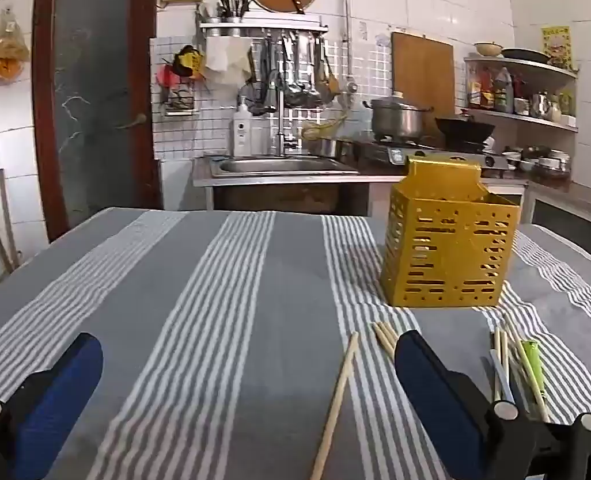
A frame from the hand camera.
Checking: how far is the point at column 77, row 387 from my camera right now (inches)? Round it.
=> The camera is 3 inches from the point at column 77, row 387.
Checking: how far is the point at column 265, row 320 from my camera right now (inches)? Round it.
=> The camera is 14 inches from the point at column 265, row 320.
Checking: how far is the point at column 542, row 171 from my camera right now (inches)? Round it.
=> The camera is 64 inches from the point at column 542, row 171.
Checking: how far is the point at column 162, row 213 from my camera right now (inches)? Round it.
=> The camera is 27 inches from the point at column 162, row 213.
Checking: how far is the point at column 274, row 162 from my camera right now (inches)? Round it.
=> The camera is 58 inches from the point at column 274, row 162.
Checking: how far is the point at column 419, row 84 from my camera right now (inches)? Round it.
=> The camera is 69 inches from the point at column 419, row 84.
